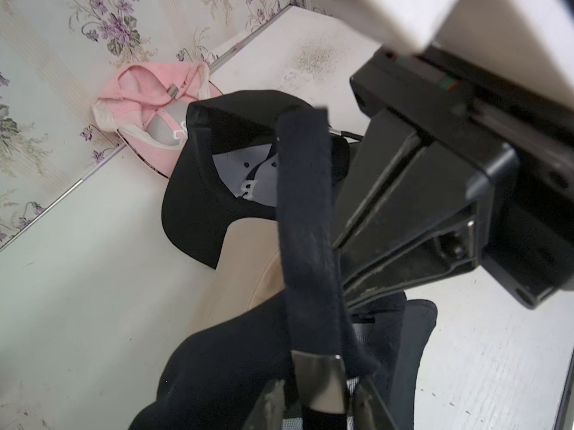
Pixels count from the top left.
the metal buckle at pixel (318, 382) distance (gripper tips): 1.3cm
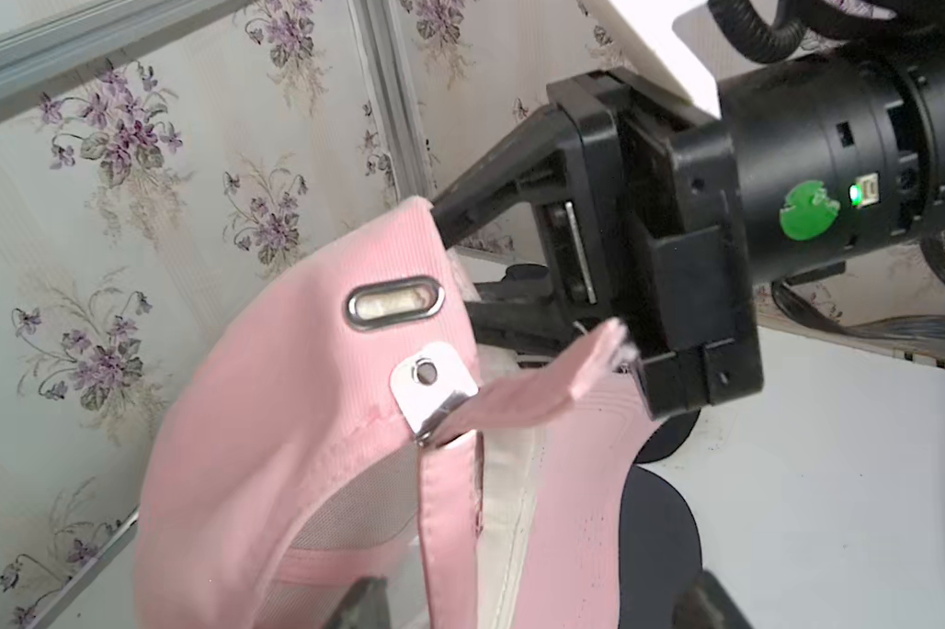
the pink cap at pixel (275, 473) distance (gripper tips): 7.5cm
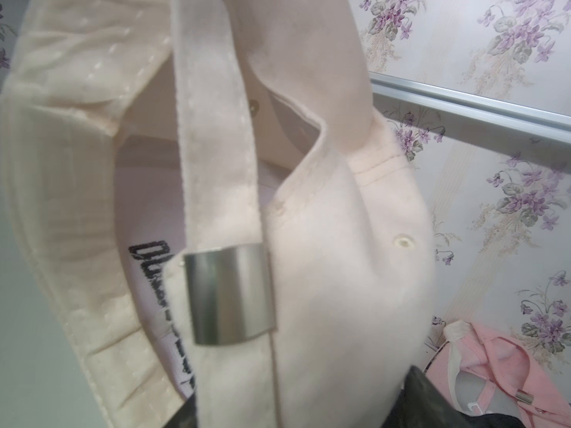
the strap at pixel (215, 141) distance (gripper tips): 8.2cm
